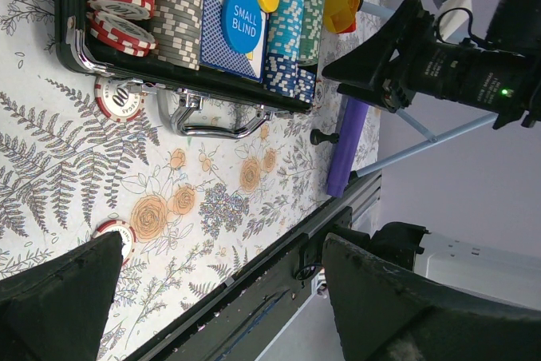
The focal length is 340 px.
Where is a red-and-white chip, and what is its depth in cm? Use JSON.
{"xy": [120, 103], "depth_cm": 24.8}
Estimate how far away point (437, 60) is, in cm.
36.0
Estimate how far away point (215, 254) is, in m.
0.370
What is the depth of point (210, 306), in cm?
38.1
